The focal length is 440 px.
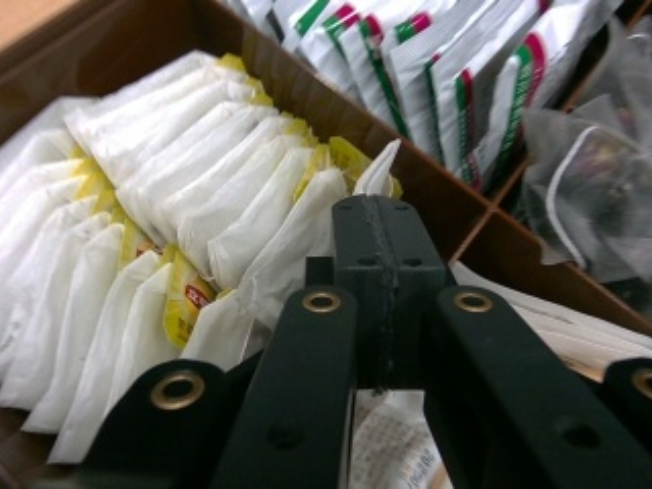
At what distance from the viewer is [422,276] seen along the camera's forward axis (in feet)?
0.279

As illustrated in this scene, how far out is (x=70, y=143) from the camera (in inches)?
5.50

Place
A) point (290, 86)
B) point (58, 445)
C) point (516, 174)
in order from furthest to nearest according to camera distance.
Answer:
point (290, 86) → point (516, 174) → point (58, 445)

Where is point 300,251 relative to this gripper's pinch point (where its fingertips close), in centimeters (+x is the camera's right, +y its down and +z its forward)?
(-1.5, 0.7, 2.8)

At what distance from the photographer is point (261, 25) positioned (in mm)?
142

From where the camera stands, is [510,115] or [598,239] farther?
[510,115]

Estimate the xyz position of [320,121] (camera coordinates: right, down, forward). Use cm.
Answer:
(-0.2, -4.3, 15.3)

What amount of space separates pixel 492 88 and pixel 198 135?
97mm

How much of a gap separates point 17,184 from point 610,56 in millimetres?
189

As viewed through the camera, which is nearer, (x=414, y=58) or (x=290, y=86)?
(x=414, y=58)

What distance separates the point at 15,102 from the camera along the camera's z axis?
5.10 inches

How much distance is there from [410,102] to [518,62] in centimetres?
3.3

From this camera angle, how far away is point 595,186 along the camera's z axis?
0.373ft

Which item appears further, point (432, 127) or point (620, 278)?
point (432, 127)

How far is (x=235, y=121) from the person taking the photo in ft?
0.475

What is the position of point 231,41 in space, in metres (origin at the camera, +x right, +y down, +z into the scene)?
(-0.033, -0.070, 0.153)

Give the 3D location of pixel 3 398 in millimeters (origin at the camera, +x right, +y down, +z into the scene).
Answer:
(-79, 38, 110)

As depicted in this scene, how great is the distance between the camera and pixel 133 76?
0.155 meters

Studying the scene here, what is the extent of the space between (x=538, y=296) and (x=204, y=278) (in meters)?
0.102

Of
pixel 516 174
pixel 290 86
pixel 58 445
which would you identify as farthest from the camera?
pixel 290 86

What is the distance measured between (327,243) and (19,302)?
0.282 feet

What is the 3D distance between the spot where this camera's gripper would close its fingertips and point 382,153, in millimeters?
41

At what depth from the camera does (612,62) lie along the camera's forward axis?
145mm

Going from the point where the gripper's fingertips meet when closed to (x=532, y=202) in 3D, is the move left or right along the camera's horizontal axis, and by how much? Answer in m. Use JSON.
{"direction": "right", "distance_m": 0.051}

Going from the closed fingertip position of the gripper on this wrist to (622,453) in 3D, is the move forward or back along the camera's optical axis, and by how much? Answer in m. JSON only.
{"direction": "back", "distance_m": 0.061}

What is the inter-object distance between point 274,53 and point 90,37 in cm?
5.5

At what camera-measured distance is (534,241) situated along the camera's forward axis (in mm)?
121
